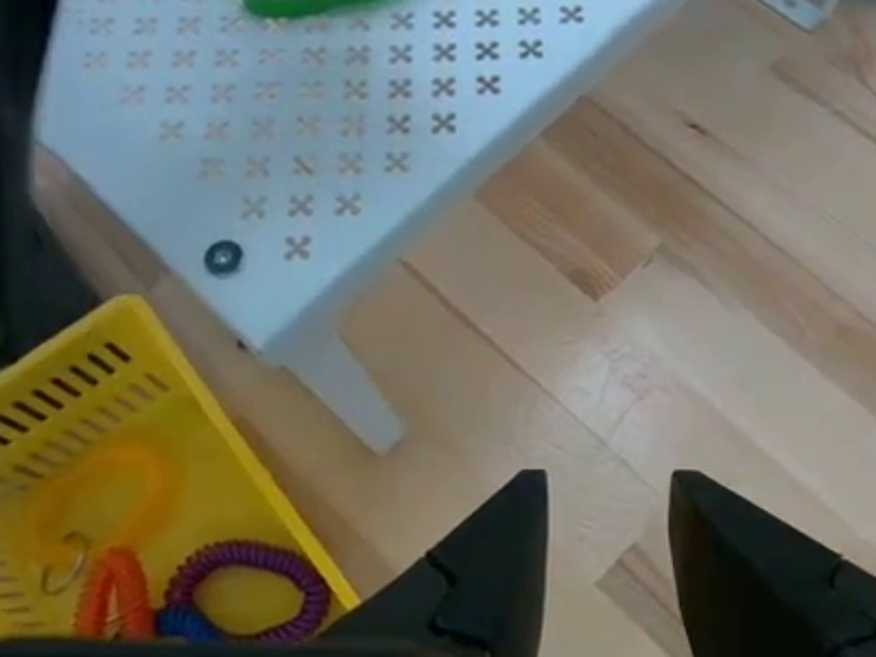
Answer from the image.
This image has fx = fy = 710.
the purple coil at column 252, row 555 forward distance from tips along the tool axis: 5.2 inches
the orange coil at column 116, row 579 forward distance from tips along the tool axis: 4.4 inches
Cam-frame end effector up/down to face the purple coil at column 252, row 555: down
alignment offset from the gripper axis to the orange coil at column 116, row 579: left 6.3 inches and down 3.9 inches
